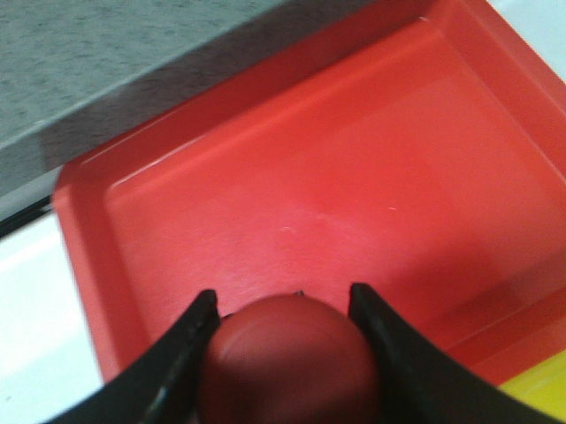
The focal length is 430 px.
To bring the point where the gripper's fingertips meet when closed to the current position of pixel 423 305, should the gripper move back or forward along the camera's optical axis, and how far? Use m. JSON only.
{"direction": "forward", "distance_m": 0.151}

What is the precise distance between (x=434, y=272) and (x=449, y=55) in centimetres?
15.9

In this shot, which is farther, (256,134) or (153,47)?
(256,134)

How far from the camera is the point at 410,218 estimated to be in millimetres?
286

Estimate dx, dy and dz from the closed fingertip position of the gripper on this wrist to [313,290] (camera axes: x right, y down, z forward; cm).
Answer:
(1.9, 2.6, 17.1)

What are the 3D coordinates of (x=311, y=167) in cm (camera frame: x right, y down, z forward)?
(2.3, -2.5, 31.5)

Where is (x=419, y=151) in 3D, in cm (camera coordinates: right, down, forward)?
(9.5, -3.5, 29.9)

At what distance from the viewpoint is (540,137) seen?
27.8cm

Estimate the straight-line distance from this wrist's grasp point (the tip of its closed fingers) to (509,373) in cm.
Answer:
16.4

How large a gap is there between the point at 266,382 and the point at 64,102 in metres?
0.233

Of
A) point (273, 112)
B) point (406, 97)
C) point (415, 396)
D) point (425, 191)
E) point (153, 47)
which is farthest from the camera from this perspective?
point (273, 112)

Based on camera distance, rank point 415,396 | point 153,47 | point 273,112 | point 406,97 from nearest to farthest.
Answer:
point 415,396 → point 153,47 → point 406,97 → point 273,112

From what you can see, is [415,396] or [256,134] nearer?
[415,396]

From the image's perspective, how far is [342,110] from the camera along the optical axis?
0.323m

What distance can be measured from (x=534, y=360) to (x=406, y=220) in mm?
104

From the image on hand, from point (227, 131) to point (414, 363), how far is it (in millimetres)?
280

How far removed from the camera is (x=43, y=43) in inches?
10.85

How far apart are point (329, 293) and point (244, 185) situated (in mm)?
101

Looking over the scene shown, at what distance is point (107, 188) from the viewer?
1.104 feet

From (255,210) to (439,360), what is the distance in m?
0.243

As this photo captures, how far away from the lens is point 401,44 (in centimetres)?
32.7

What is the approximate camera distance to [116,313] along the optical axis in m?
0.288

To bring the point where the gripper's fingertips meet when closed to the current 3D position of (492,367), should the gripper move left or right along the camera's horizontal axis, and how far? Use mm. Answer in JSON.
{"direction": "right", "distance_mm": 105}

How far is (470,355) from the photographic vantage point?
23.8 cm

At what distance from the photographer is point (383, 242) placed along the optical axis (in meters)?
0.285

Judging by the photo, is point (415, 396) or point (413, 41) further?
point (413, 41)

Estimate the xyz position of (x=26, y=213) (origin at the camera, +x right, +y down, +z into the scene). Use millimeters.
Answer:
(-202, 9, 351)
